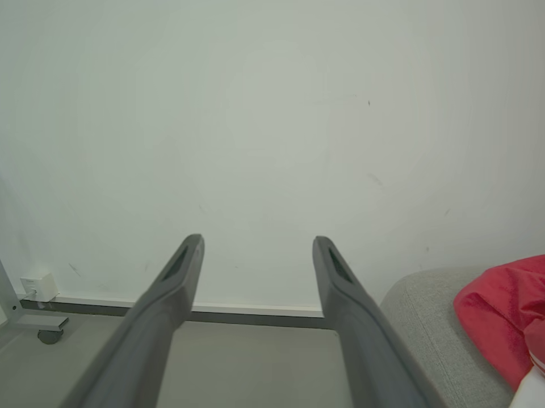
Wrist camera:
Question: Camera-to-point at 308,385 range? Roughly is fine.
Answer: 61 cm.

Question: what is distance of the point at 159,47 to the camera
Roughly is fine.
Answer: 61 cm.

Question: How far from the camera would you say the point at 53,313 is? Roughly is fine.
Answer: 84 cm.

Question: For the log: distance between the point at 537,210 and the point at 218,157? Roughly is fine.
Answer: 71 cm.

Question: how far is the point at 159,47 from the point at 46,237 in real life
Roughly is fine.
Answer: 67 cm.

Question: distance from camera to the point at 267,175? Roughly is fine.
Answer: 66 cm.

